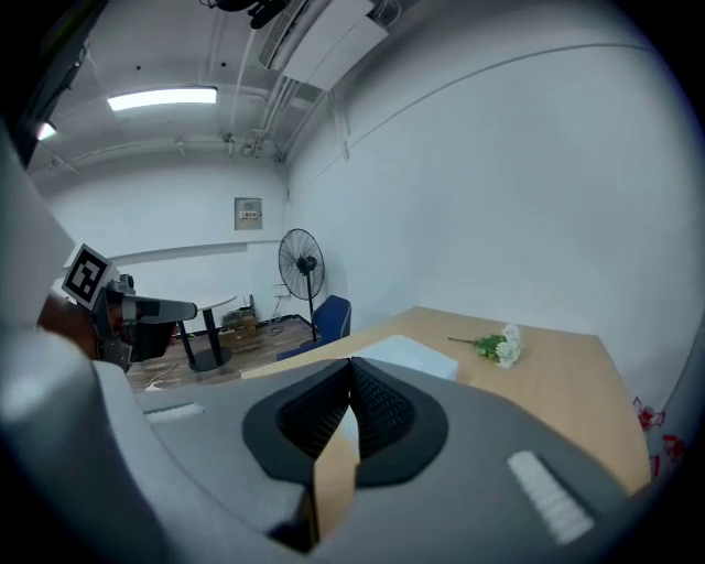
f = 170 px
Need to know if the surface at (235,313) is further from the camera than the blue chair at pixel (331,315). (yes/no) yes
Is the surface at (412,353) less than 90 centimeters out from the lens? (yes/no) yes
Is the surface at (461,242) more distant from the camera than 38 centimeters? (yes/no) yes
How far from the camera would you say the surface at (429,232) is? around 90.1 centimeters
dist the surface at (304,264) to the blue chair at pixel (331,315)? around 83.1 centimeters
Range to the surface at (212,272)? around 222.6 centimeters
